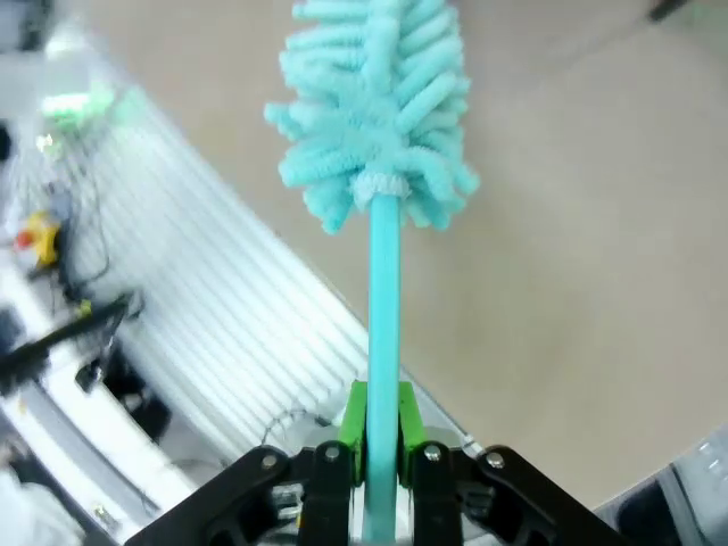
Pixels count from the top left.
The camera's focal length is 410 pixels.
What's the distance between the spot at pixel (635, 61) and the spot at pixel (281, 197) (mm)? No need to be exact. Reply in plain English. Around 337 mm, point to point.
Find the distance between the spot at pixel (373, 178) and the spot at pixel (273, 173). I need it in mm. No need to be exact. Reply in plain English. That's roughly 283 mm.
For the spot at pixel (569, 468) and the spot at pixel (635, 61), which is farther from the camera? Reply in plain English. The spot at pixel (569, 468) is farther.
Looking at this photo, what's the depth of the spot at pixel (281, 197) (mm)? No need to be exact. Reply in plain English. Roughly 384 mm from the viewpoint.
What's the z-distance of the spot at pixel (273, 173) from the camera (mm)? No need to be exact. Reply in plain English. Estimated at 378 mm.
What's the depth to the spot at pixel (488, 211) (mm)? No need to be exact. Reply in plain English. It's roughly 321 mm from the lens.
Distance of the spot at pixel (373, 178) from the lens (mm)? No need to be exact. Reply in plain English. Maybe 118 mm.
